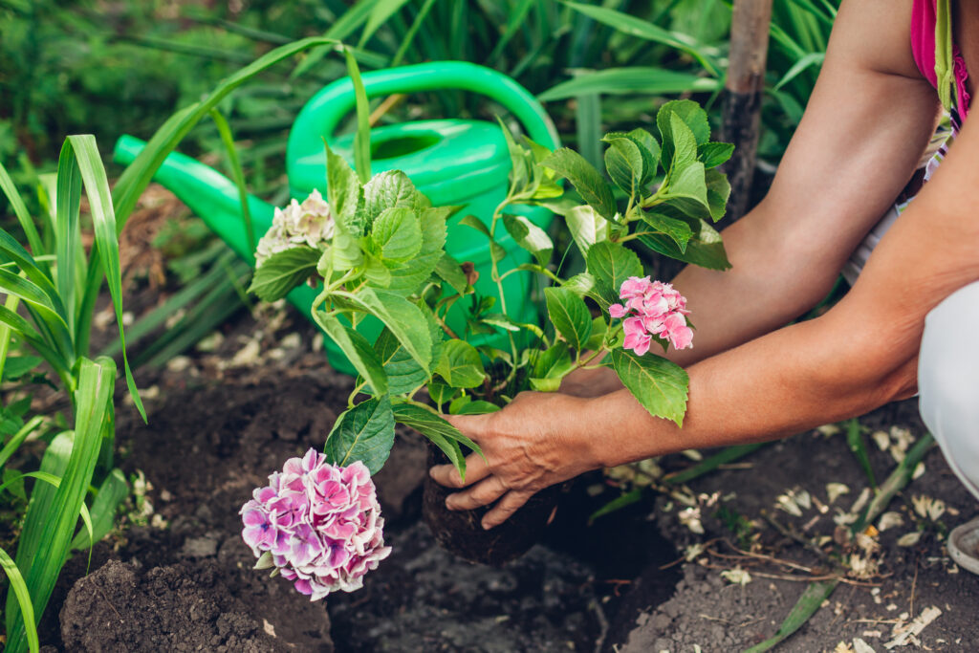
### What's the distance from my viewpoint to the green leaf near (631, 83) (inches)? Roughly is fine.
approx. 59 in

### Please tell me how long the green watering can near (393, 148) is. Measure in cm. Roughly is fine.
approx. 52 cm

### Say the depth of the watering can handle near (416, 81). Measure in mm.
approx. 1200 mm

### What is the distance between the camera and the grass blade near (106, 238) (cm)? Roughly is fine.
approx. 101 cm

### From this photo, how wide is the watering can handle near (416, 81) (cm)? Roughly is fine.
approx. 3 cm

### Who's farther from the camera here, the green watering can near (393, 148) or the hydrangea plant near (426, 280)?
the green watering can

